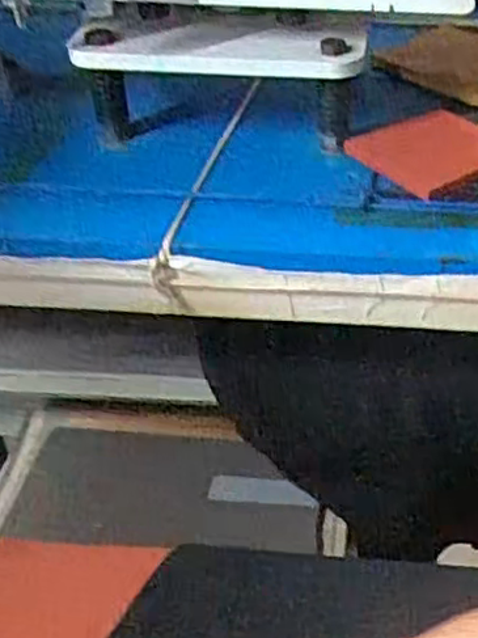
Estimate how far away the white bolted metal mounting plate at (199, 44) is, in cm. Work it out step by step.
Opposite edges: (69, 40), (367, 52)
Actual size ~ 18.3 cm
Apparent size = sqrt((367 - 69)**2 + (52 - 40)**2) = 298 px
Focal length ~ 820 px
Distance from the camera = focal length * actual size / apparent size = 820 * 18.3 / 298 = 50.4 cm
